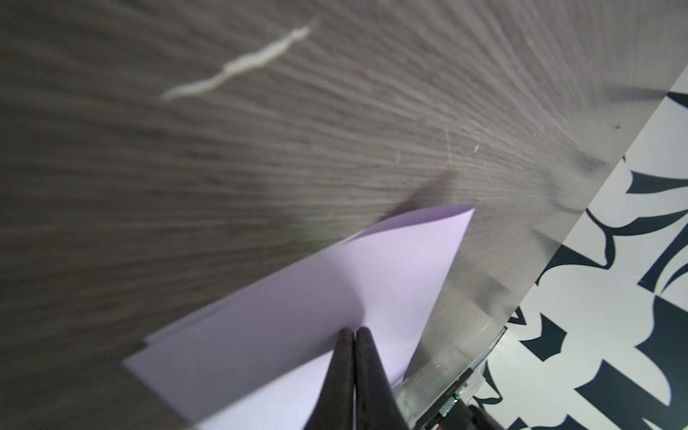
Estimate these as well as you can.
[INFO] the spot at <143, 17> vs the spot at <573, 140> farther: the spot at <573, 140>
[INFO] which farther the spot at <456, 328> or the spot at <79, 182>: the spot at <456, 328>
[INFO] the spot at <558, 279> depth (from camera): 567mm
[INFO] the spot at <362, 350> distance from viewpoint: 78mm
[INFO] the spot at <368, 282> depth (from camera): 85mm
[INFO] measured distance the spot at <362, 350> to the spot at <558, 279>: 700mm
